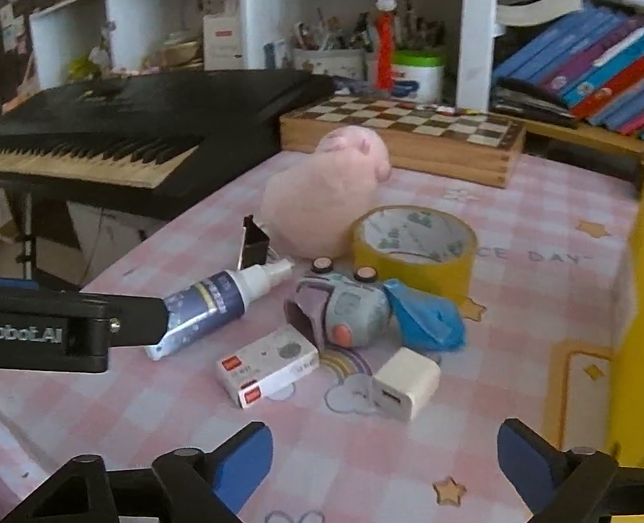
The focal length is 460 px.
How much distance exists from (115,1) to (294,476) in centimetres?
106.4

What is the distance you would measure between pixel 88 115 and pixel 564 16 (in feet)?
2.630

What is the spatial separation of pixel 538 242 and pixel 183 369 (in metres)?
0.309

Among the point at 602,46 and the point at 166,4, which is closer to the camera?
the point at 602,46

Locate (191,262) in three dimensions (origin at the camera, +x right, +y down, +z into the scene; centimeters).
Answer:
(-10.9, -0.1, 37.8)

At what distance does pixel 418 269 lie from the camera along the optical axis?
0.283 meters

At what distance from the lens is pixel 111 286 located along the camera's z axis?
0.358 m

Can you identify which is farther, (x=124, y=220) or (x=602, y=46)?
(x=124, y=220)

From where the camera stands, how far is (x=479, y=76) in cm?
55.7

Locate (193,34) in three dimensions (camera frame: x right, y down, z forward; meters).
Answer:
(-0.319, -0.543, 0.979)

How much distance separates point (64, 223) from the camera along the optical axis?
5.309 feet

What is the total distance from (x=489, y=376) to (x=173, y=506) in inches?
8.87

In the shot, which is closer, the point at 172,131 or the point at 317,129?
the point at 317,129

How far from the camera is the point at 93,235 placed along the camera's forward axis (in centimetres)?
128.7

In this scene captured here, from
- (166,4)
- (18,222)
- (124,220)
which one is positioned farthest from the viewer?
(18,222)

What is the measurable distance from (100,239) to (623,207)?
4.263 feet

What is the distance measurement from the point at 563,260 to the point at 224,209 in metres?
0.323

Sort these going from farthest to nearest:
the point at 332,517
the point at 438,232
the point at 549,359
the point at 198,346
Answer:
1. the point at 438,232
2. the point at 198,346
3. the point at 549,359
4. the point at 332,517

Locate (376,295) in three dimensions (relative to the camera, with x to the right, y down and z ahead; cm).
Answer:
(3.1, 1.9, 26.4)

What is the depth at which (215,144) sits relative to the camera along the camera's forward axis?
553 mm

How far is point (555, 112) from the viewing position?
56.7cm

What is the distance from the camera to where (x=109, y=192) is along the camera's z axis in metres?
0.541

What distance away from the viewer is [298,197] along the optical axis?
329mm
